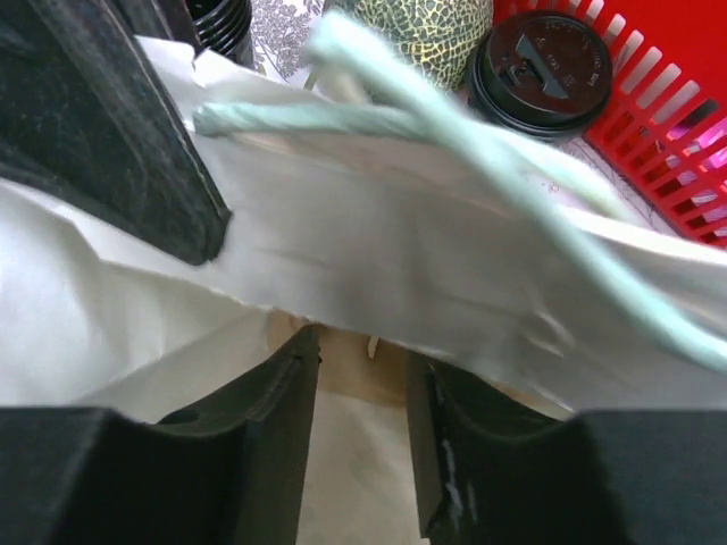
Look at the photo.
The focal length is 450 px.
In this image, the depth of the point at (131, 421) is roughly 1.5 inches.
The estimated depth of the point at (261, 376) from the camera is 3.8 inches.
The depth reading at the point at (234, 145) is 2.6 inches.
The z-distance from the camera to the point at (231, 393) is 3.5 inches.
